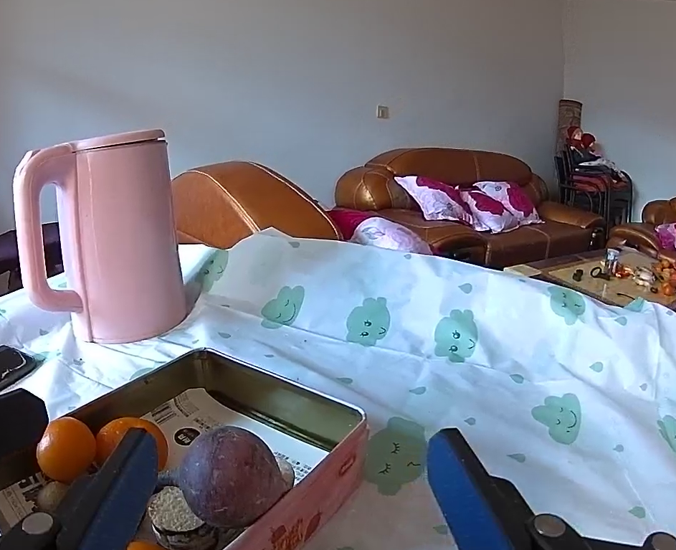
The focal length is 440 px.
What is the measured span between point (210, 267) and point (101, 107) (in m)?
2.01

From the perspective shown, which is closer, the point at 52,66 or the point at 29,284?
the point at 29,284

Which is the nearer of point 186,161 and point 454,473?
point 454,473

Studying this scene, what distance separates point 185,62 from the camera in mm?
2160

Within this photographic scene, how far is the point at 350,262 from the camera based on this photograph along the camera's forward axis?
50.1 cm

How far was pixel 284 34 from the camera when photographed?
2427 millimetres

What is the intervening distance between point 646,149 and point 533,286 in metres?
4.28

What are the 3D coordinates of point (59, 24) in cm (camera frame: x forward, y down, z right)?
(169.6, -137.9, -139.5)

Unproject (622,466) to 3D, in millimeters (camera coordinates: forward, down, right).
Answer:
(251, 131, 214)

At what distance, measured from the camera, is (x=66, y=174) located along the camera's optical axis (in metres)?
0.35

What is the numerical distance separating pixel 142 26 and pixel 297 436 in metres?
2.45

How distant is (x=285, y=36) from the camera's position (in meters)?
2.43

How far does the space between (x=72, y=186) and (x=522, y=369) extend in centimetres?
46.4

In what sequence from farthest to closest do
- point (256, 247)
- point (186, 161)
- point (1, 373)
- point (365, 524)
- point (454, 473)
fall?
point (186, 161), point (256, 247), point (1, 373), point (365, 524), point (454, 473)

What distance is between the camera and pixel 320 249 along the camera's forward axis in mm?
520

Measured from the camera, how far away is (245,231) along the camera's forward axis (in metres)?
1.32

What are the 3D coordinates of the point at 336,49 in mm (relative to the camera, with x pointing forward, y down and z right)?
(2635, -1485, 23)

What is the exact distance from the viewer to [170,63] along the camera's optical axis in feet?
6.94

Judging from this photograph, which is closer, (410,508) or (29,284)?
(410,508)

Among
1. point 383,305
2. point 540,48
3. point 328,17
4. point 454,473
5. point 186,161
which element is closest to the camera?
point 454,473

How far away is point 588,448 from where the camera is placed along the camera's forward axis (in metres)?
0.28

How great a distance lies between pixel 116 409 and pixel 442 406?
0.24m

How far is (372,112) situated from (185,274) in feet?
8.72
